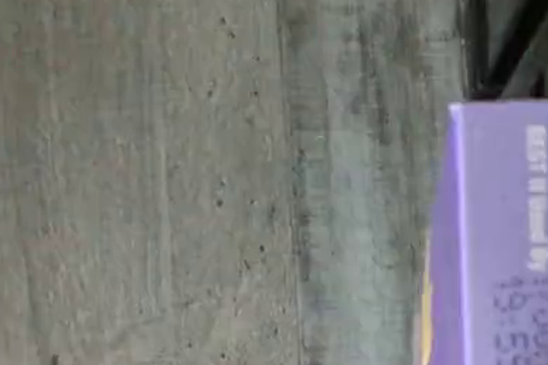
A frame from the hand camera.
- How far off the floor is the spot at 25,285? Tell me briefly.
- It's 0.0 centimeters up.
